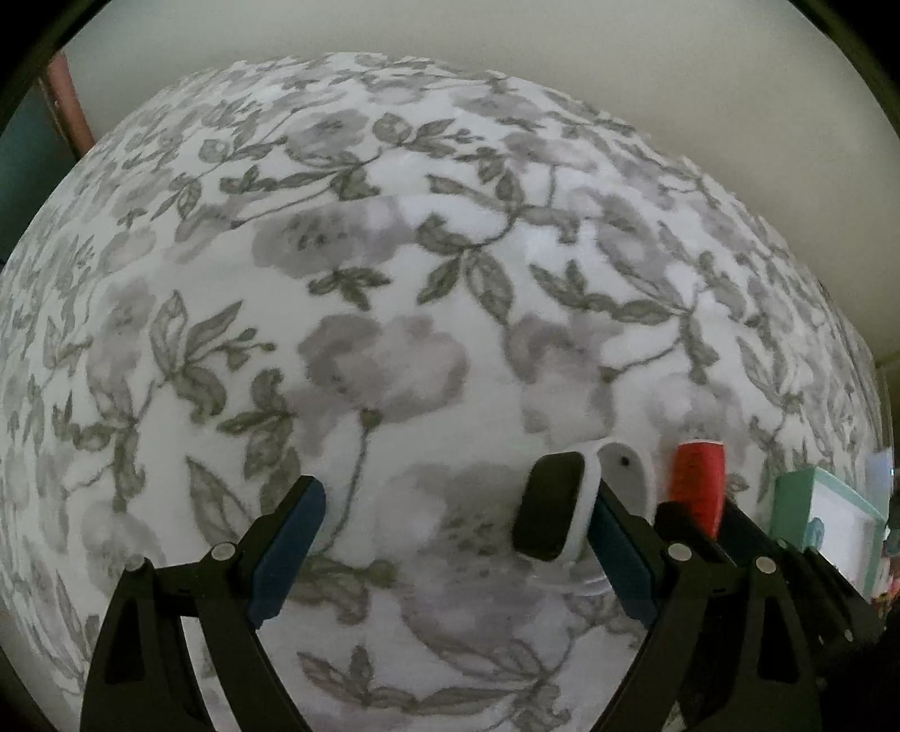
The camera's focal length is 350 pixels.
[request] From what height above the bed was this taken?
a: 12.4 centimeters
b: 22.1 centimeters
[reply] a
